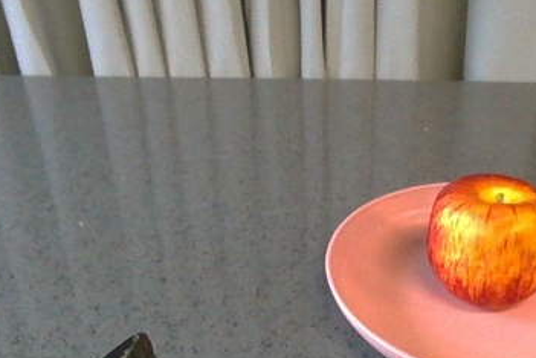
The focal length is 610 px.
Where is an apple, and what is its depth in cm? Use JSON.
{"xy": [494, 224], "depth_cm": 31.0}
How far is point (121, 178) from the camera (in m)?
0.492
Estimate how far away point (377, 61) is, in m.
0.705
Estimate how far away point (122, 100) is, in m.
0.649
